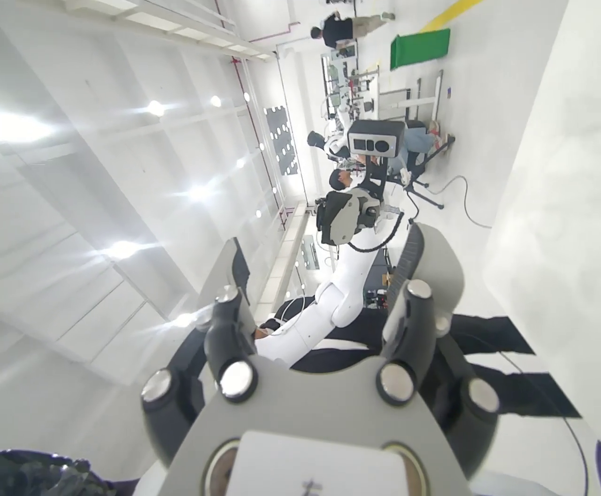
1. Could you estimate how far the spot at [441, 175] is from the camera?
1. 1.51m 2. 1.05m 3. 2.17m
3
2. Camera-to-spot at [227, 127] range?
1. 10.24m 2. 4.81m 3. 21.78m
2
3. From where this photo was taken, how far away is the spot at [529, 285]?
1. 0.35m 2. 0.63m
1
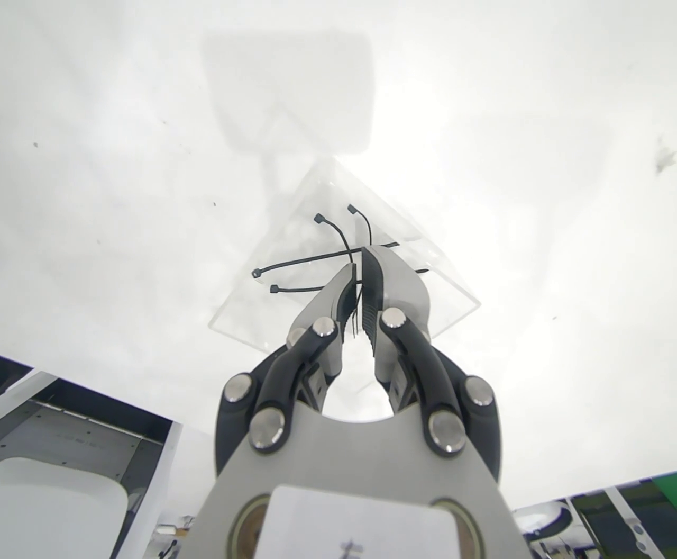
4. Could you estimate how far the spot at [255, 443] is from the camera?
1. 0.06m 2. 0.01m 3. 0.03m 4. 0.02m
1
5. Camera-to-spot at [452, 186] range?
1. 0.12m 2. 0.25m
1
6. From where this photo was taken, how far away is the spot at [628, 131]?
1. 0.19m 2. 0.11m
2
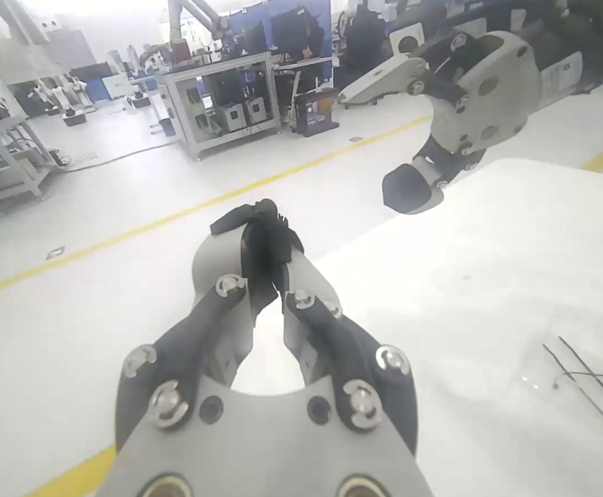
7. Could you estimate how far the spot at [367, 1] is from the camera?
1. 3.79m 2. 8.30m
1
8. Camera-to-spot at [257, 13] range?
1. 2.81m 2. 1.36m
1
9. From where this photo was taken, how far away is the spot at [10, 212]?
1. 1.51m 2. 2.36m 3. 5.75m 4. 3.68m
2
